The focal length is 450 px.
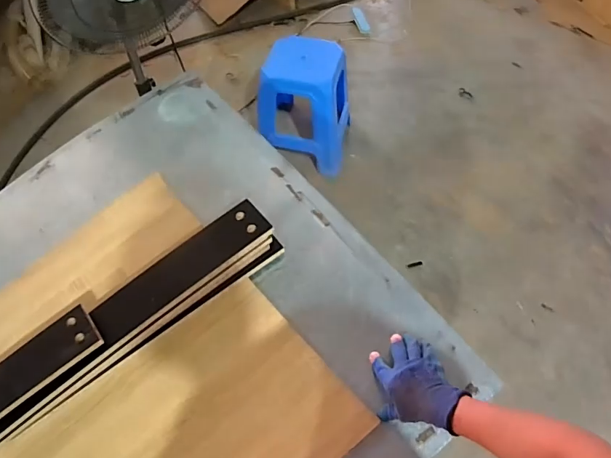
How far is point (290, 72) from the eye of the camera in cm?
147.6

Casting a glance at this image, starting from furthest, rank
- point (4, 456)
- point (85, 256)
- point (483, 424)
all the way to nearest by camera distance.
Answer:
point (85, 256)
point (4, 456)
point (483, 424)

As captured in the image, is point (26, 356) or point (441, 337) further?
point (441, 337)

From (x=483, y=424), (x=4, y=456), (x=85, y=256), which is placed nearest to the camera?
(x=483, y=424)

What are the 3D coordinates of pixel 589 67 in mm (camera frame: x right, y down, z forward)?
(1758, -1023, 2240)

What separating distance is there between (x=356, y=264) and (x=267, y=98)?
0.95 meters

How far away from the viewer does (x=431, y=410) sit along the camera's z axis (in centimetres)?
54.2

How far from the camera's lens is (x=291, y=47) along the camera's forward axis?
1.53 m

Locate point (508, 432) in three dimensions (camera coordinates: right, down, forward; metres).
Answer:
(0.233, 0.234, 0.440)

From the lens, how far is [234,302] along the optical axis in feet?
2.40

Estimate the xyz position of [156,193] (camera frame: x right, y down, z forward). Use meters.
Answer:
(-0.295, -0.072, 0.850)

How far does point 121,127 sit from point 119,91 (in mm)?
1125

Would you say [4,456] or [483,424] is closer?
[483,424]

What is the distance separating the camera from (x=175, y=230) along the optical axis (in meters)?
0.80

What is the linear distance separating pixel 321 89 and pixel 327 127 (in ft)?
0.50

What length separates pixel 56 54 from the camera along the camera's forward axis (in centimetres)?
206.5

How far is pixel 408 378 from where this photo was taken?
60.1 cm

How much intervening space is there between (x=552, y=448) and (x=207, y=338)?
530 millimetres

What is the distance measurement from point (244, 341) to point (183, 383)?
12.1 cm

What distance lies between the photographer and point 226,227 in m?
0.73

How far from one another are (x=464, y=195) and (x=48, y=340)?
1.67 m

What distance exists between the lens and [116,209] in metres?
0.82
